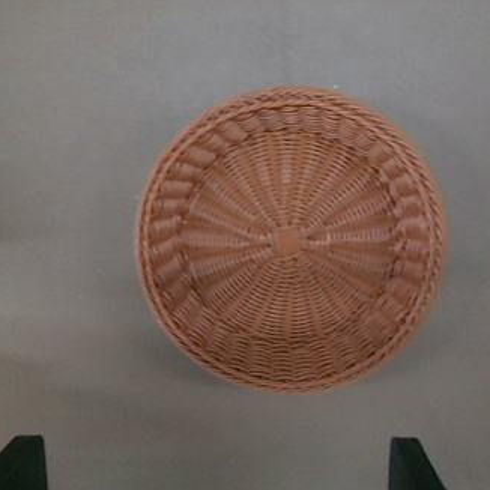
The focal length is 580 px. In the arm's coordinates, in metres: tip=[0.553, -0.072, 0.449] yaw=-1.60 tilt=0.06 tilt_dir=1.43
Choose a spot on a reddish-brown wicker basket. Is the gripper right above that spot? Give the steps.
Reddish-brown wicker basket: pixel (293, 214)
Spot straight below the gripper: (276, 242)
Offset right in the picture ≈ 0.018 m
Offset up in the picture ≈ 0.029 m
Picture right, in the arm's axes = (cos(yaw), sin(yaw)) = (cos(-1.60), sin(-1.60)) = (-0.029, -1.000)
Picture up, in the arm's axes = (-sin(yaw), cos(yaw)) = (1.000, -0.029)
Move = offset right × picture right + offset up × picture up = 0.018 × (-0.029, -1.000) + 0.029 × (1.000, -0.029) = (0.028, -0.019) m
Target = tip + move = (0.553, -0.072) + (0.028, -0.019) = (0.581, -0.091) m
Distance to move = √(0.028² + (-0.019)²) = 0.034 m
Lined up (within 0.02 m)? 0.034 ≥ 0.02, so no
